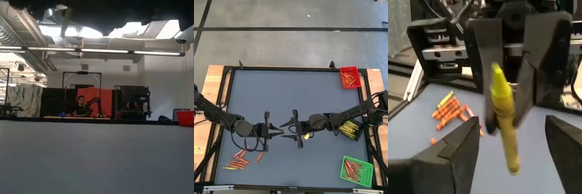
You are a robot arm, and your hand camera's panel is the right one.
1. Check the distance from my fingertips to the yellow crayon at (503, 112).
2.2 cm
